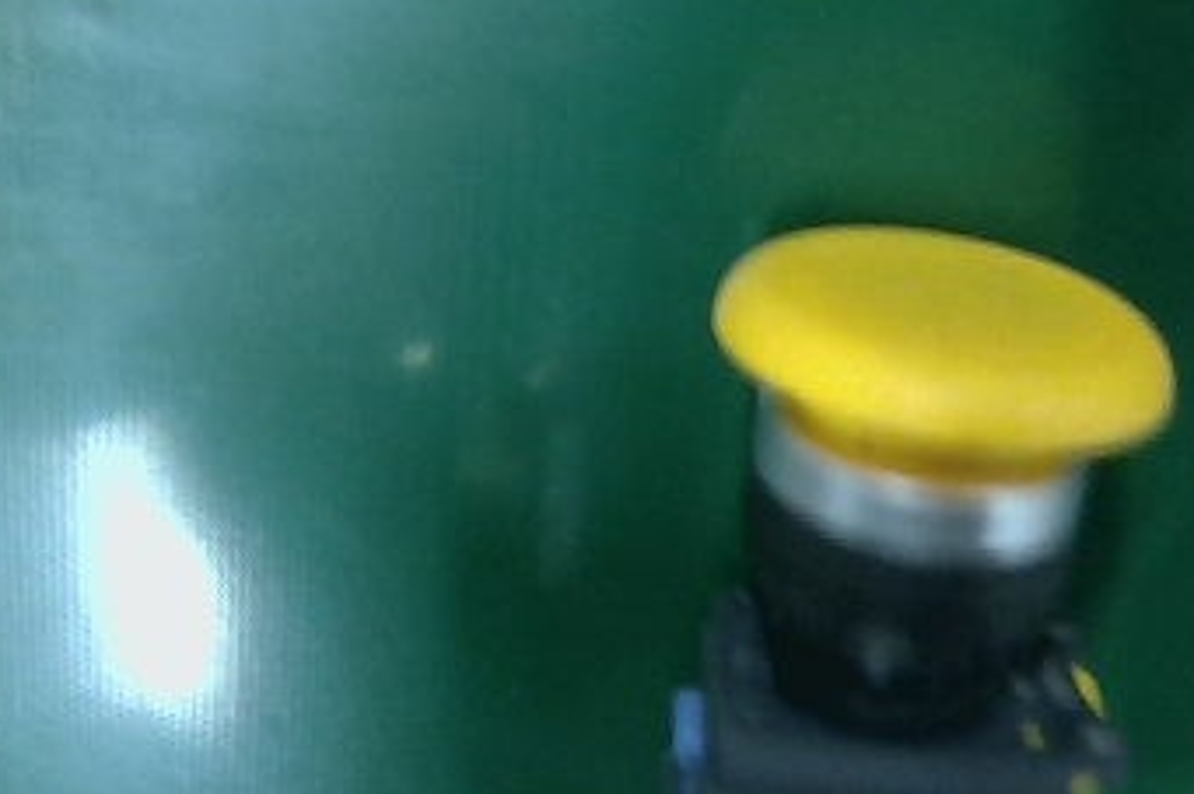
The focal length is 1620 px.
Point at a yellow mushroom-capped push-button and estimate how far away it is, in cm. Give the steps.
Position in the image: (940, 355)
Edges: (717, 319), (1169, 394)
Size in the image = sqrt((1169 - 717)**2 + (394 - 319)**2) = 458 px
Physical size ~ 4.0 cm
Depth = focal length * physical size / size in the image = 1620 * 4.0 / 458 = 14.1 cm
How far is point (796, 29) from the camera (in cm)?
14.7
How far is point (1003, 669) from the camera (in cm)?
14.7
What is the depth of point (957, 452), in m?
0.14
